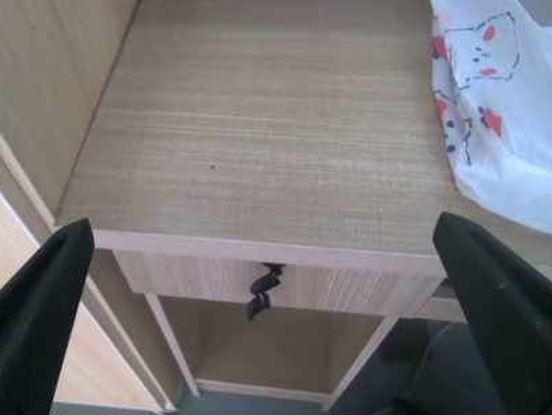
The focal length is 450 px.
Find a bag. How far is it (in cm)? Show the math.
Location: (544, 90)
Endpoints: (543, 27), (543, 230)
Span in the image = 230 − 27 = 203 px
Physical span ≈ 13.4 cm
Distance from the camera = focal length × physical span / span in the image = 450 × 13.4 / 203 = 29.7 cm
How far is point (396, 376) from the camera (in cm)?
95.1
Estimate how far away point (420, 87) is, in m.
0.409
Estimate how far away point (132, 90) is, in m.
0.421
